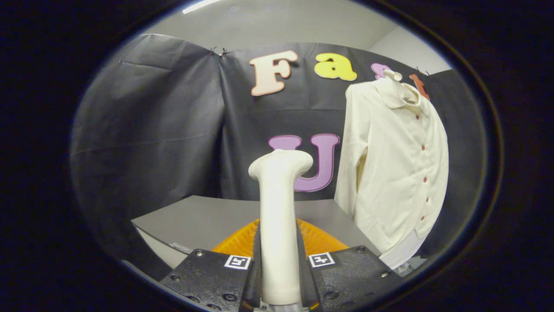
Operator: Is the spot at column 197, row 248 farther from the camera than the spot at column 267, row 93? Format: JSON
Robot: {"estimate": false}
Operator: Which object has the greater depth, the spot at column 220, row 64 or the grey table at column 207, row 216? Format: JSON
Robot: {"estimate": "spot at column 220, row 64"}
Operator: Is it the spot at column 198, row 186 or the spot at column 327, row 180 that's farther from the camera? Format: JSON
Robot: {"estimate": "spot at column 327, row 180"}
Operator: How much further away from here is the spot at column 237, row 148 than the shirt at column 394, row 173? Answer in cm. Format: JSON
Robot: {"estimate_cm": 40.7}
